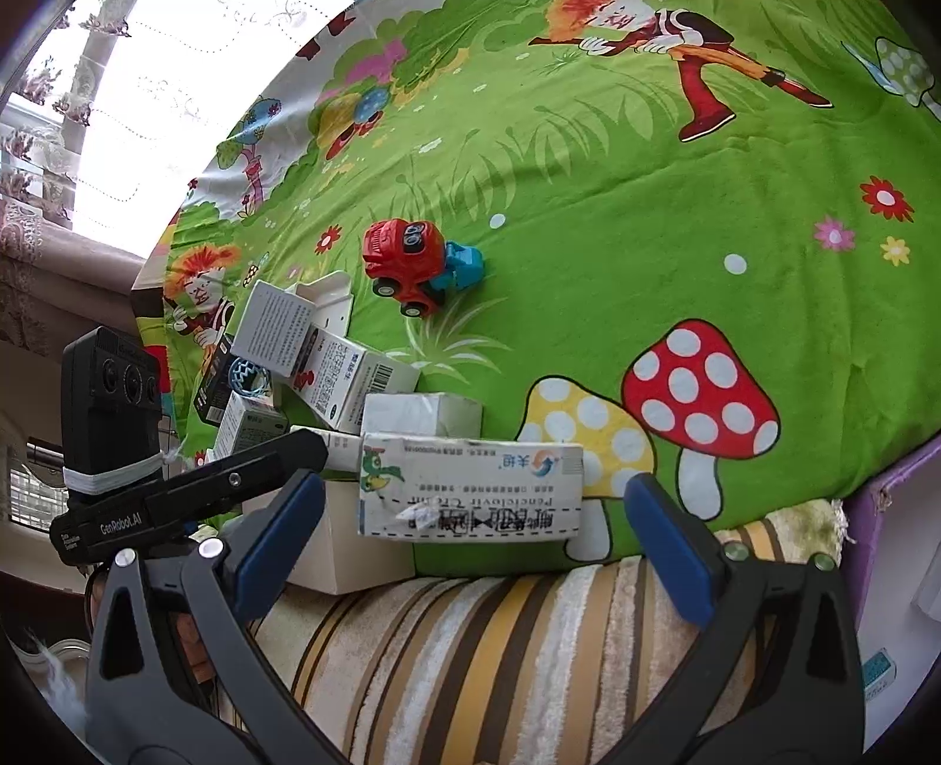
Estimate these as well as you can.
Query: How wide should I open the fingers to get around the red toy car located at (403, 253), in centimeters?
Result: 3.7
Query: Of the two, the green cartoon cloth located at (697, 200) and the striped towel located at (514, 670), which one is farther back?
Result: green cartoon cloth
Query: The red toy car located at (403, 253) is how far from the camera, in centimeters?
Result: 15.4
